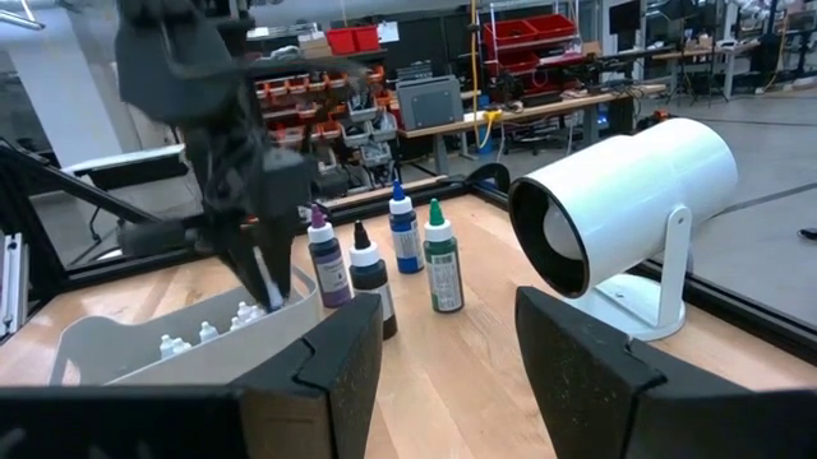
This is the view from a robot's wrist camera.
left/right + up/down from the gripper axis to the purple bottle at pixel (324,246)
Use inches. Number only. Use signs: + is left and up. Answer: [+4.2, -4.8]
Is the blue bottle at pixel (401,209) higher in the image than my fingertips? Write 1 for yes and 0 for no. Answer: 1
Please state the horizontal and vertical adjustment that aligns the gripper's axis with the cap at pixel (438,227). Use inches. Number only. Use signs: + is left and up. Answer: [-0.6, -3.3]
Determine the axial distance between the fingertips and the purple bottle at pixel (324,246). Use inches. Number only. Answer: 12.9
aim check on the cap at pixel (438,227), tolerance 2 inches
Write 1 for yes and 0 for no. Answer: 0
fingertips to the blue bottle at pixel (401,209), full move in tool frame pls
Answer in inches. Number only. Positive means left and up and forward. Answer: [+0.9, -3.9, +15.2]
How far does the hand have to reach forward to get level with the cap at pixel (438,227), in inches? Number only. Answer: 11.3
